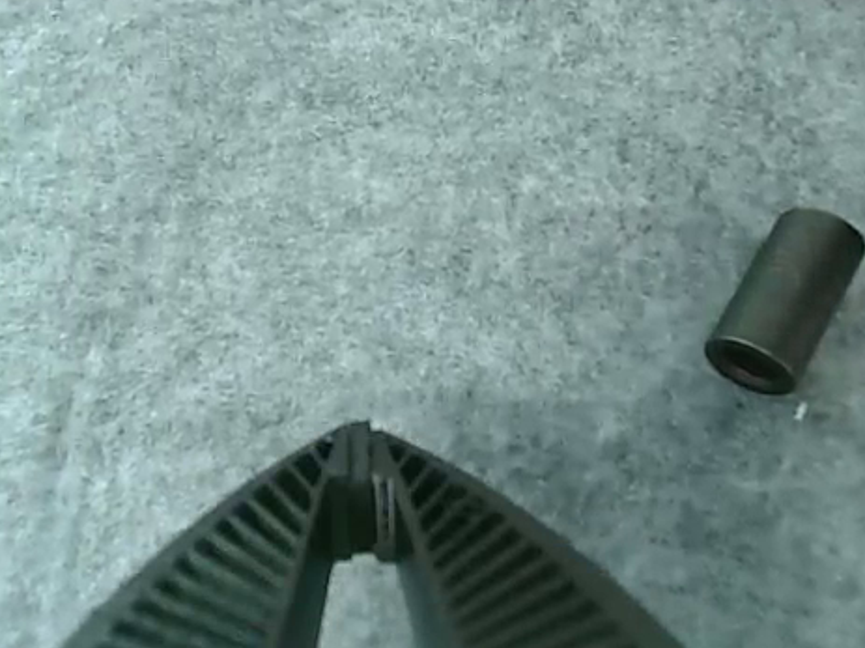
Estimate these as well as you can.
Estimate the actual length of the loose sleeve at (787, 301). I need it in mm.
About 37 mm.
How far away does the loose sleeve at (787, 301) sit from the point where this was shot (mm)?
About 158 mm.
